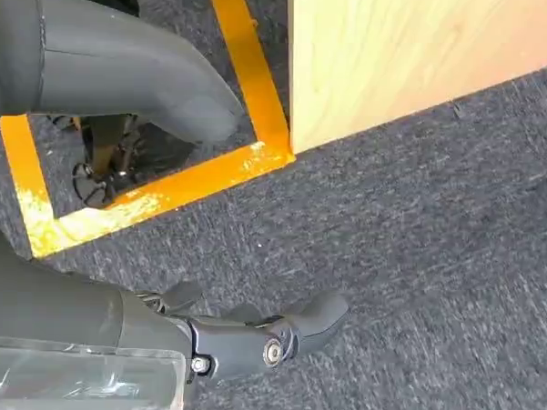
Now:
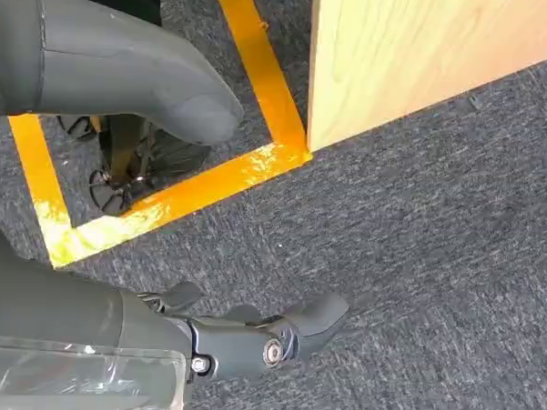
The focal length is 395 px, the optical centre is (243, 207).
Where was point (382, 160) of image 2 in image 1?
[364, 165]
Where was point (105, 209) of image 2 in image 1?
[87, 201]
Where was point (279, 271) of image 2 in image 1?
[258, 270]
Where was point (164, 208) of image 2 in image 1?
[146, 203]
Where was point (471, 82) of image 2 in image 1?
[455, 92]
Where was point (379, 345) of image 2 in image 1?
[352, 346]
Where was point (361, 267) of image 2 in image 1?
[338, 270]
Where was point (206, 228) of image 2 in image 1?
[187, 225]
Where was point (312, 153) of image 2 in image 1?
[295, 155]
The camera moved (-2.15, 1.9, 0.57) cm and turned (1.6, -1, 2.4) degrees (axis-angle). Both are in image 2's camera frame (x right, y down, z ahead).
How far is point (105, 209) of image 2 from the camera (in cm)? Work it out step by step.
Same point in image 1: (87, 201)
Lens distortion: small
With the camera's turn undone = (87, 201) rotated by (-1.6, 1, -2.4) degrees = (95, 218)
Shift in x = 95 - 105 = -10 px
Pixels from centre = 95 - 243 = -148 px
Depth = (focal length * move right - pixels from centre * move ahead) / shift = (395 * (-2.15) - (-148) * 0.57) / (-10) = (-849.25 - (-84.36)) / (-10) = -764.89 / (-10) = 76.5 cm
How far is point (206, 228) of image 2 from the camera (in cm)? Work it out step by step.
Same point in image 1: (187, 225)
Lens distortion: small
With the camera's turn undone = (187, 225) rotated by (-1.6, 1, -2.4) degrees = (195, 238)
Shift in x = 195 - 206 = -11 px
Pixels from centre = 195 - 243 = -48 px
Depth = (focal length * move right - pixels from centre * move ahead) / shift = (395 * (-2.15) - (-48) * 0.57) / (-11) = (-849.25 - (-27.36)) / (-11) = -821.89 / (-11) = 74.7 cm
